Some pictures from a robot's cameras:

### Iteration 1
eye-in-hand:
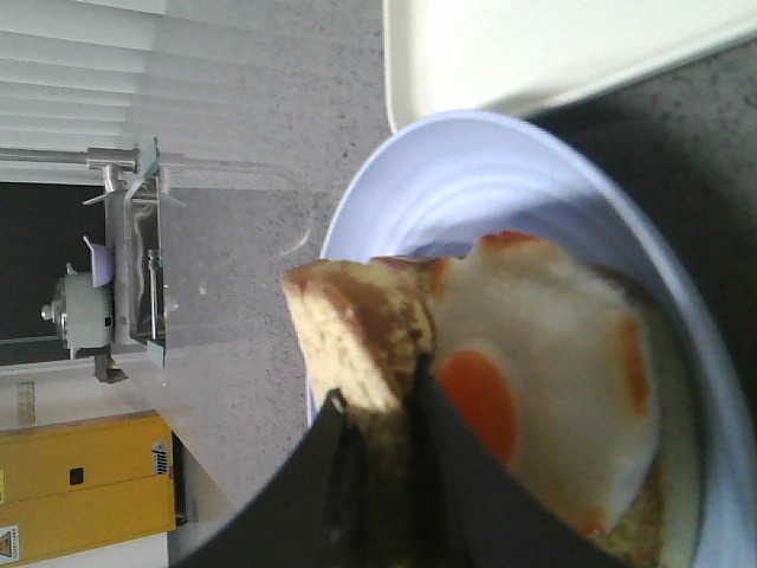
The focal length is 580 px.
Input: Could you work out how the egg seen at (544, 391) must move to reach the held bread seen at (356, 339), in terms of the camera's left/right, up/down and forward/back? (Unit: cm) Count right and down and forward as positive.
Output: -3.6, -1.2, -1.9

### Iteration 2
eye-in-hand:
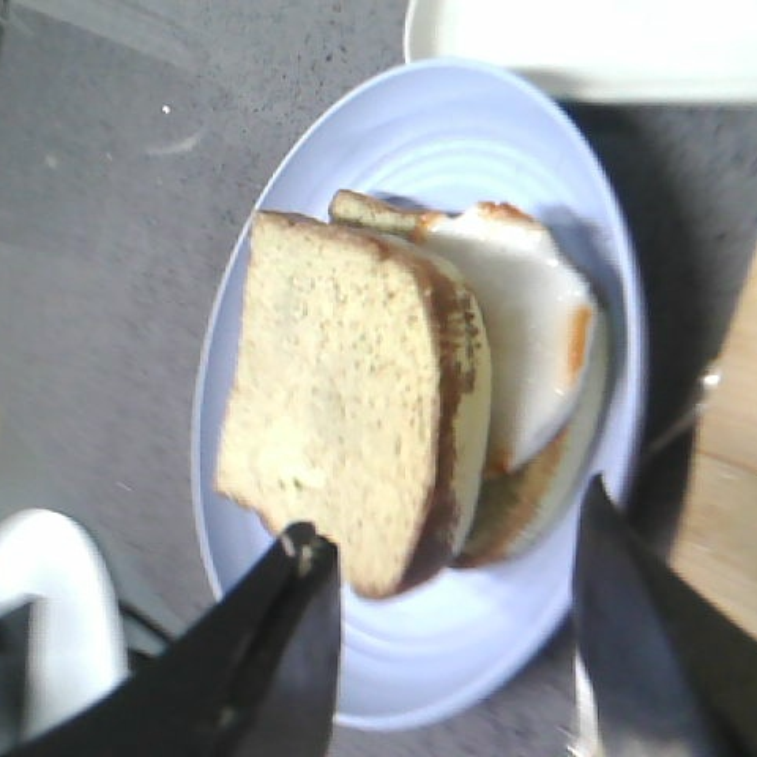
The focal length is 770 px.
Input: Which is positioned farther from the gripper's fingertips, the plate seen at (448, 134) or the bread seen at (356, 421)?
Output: plate
